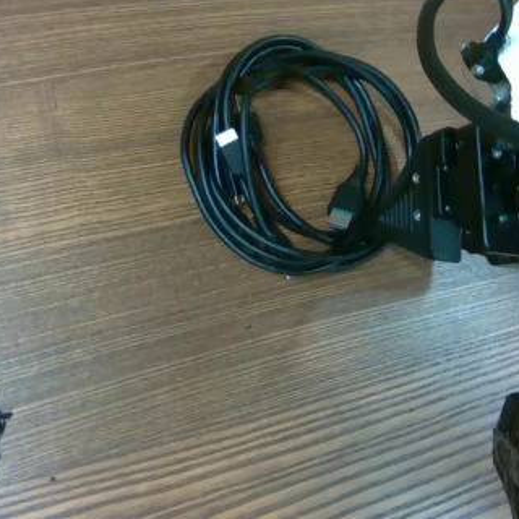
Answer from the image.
Is 39 cm more than the distance from the fingertips to the small plug @ [346, 201]?

yep

